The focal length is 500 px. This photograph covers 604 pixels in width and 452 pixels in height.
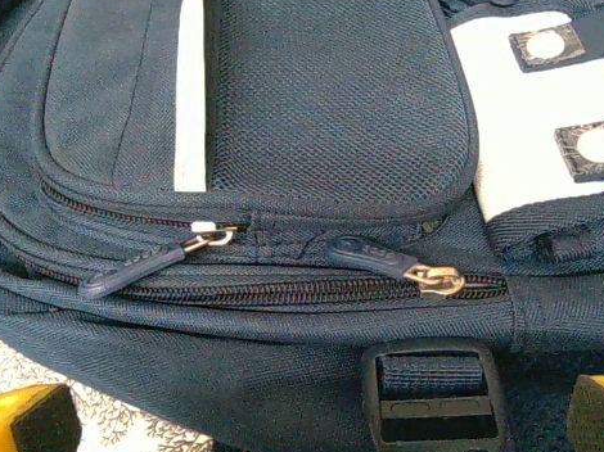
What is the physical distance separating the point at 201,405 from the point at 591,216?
0.13m

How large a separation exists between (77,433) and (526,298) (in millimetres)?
119

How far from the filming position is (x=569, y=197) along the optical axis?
0.510 feet

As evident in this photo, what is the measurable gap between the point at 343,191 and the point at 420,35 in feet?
0.28

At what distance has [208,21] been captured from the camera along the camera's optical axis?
196mm

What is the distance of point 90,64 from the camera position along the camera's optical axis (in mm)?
185

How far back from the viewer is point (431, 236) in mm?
158

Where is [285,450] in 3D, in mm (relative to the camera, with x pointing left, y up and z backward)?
(5, -64, -146)

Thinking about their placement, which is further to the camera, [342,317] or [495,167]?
[495,167]

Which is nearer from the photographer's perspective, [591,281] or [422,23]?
[591,281]

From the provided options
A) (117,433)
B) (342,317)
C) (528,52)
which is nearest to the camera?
(342,317)

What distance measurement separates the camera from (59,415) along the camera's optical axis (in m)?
0.09

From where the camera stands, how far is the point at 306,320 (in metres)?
0.15

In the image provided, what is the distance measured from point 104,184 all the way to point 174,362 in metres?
0.06

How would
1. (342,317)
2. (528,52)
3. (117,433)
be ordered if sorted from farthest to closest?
(528,52) > (117,433) > (342,317)

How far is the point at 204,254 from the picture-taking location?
15.3 centimetres

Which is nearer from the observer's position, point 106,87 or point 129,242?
point 129,242

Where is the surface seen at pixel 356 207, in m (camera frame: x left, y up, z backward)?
(-0.016, 0.006, -0.151)

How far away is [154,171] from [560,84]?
0.15 metres

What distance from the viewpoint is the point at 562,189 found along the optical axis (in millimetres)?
158

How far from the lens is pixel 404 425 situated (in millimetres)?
134

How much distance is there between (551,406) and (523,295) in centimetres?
3.2

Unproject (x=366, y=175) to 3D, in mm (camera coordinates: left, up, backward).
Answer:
(-20, 16, -157)
